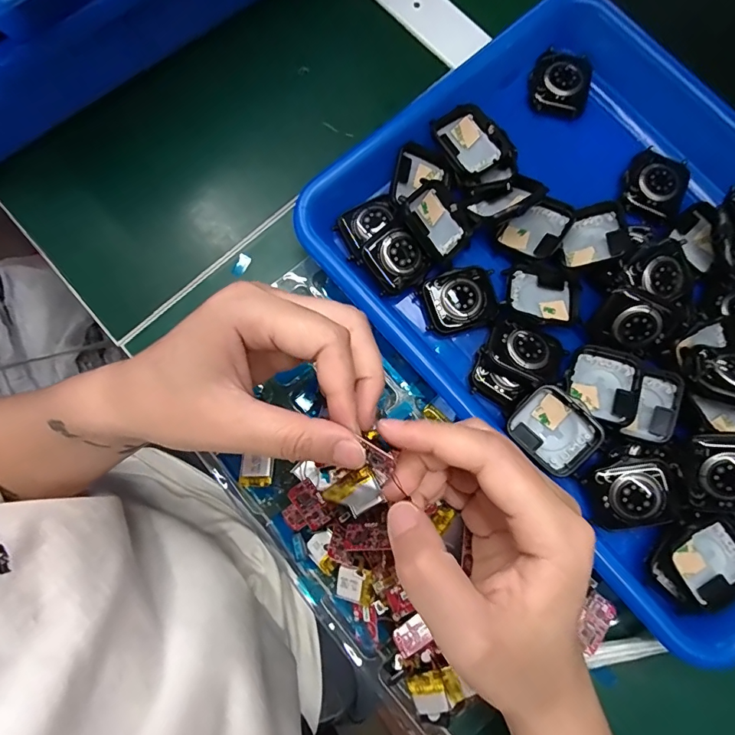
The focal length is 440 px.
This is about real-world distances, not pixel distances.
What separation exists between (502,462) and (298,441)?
75 mm

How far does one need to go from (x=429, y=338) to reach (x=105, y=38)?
0.886 feet

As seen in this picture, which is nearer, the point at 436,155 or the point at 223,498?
the point at 436,155

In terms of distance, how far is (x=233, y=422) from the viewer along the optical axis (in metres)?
0.167

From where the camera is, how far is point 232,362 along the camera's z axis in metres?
0.171

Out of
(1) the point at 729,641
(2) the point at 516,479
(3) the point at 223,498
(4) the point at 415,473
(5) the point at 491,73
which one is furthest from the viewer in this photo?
(3) the point at 223,498

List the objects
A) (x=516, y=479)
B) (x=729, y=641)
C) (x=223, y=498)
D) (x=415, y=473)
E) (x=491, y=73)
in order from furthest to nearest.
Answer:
(x=223, y=498)
(x=491, y=73)
(x=729, y=641)
(x=415, y=473)
(x=516, y=479)

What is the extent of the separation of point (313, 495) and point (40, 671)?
12.7 cm

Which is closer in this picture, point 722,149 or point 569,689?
point 569,689

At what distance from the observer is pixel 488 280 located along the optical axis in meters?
0.260

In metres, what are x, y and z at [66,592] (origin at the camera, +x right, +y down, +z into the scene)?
(-0.134, 0.100, 0.197)

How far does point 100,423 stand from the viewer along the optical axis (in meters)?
0.194

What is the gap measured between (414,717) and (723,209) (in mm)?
335

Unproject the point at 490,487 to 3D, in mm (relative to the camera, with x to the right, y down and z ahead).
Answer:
(44, 43, 158)

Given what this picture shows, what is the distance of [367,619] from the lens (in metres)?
0.245

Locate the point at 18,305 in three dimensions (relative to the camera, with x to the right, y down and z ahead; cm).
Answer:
(-55.8, -10.0, 70.9)

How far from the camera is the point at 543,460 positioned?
0.781 feet

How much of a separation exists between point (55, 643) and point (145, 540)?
134 mm

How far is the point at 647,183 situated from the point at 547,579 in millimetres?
244

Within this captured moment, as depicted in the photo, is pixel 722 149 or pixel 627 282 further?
pixel 722 149

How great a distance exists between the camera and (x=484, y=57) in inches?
10.59

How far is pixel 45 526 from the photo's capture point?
0.710ft

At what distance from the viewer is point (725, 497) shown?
0.225 metres
